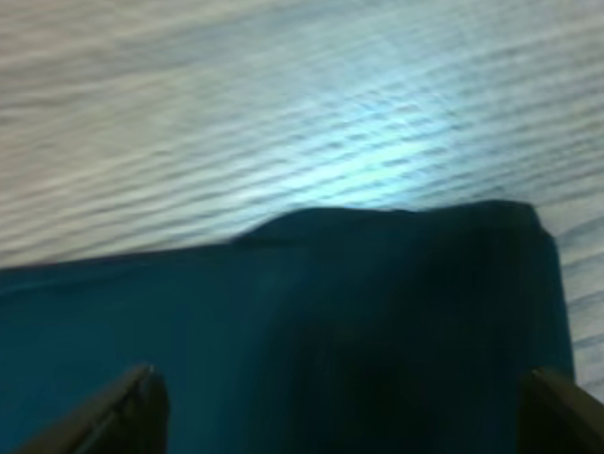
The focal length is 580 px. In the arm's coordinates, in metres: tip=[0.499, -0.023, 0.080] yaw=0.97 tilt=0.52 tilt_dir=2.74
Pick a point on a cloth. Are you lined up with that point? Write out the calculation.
Cloth: pixel (341, 332)
Going straight down, the gripper lands at: (370, 321)
Offset right in the image: about -0.009 m
Offset up in the image: about -0.003 m
Image right, in the arm's axes = (cos(yaw), sin(yaw)) = (cos(0.97), sin(0.97)) = (0.565, 0.825)
Image up, in the arm's axes = (-sin(yaw), cos(yaw)) = (-0.825, 0.565)
Move = offset right * image right + offset up * image up = -0.009 * (0.565, 0.825) + (-0.003) * (-0.825, 0.565) = (-0.003, -0.009) m
Goal = tip + move = (0.499, -0.023) + (-0.003, -0.009) = (0.496, -0.032) m
Length of the move = sqrt((-0.003)^2 + (-0.009)^2) = 0.009 m
Lined up (within 0.02 m)? 0.009 < 0.02, so yes
